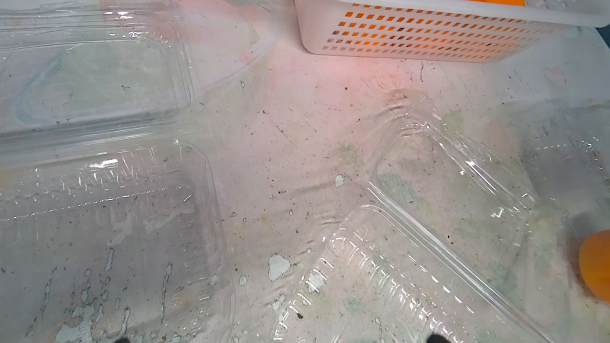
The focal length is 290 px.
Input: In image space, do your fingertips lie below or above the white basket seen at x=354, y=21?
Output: below
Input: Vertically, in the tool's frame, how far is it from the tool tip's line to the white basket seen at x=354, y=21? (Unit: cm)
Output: up: 8.1 centimeters
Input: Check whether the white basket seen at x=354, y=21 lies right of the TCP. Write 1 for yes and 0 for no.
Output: 1
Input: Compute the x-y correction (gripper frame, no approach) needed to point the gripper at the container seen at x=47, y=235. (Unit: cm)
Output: left: 17.7 centimeters, then down: 5.5 centimeters
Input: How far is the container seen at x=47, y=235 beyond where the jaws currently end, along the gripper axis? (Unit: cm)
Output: 11.9 centimeters
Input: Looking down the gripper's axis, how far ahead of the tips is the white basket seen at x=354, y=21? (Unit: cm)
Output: 23.8 centimeters
